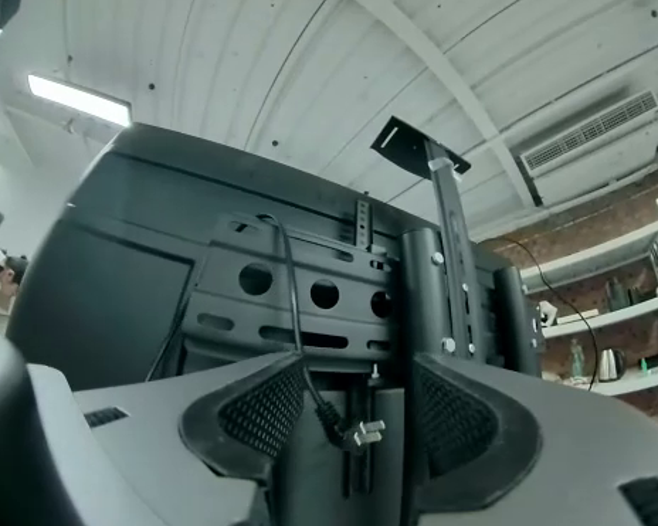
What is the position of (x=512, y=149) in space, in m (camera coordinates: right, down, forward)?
(1.559, -0.970, 1.300)

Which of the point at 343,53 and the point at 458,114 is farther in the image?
the point at 458,114

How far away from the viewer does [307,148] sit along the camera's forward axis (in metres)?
1.717

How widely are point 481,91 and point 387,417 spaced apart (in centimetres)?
182.3

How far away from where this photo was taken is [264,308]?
19.3cm

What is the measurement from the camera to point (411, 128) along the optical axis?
0.414 meters

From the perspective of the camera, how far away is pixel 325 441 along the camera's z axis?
0.206 metres

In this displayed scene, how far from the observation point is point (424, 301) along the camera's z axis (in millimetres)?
206

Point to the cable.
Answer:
(294, 309)

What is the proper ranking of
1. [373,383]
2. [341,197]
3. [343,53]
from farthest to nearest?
[343,53] → [341,197] → [373,383]

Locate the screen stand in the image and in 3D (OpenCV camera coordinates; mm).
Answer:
(423, 281), at (100, 21, 214)

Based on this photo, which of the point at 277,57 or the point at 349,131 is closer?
the point at 277,57

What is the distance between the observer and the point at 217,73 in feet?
3.717

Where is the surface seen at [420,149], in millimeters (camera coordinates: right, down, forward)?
(224, -284, 462)

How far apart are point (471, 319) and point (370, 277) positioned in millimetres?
174

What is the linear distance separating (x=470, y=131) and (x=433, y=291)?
71.08 inches

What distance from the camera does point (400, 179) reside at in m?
1.904

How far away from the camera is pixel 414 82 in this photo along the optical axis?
106.8cm

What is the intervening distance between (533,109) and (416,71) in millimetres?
981
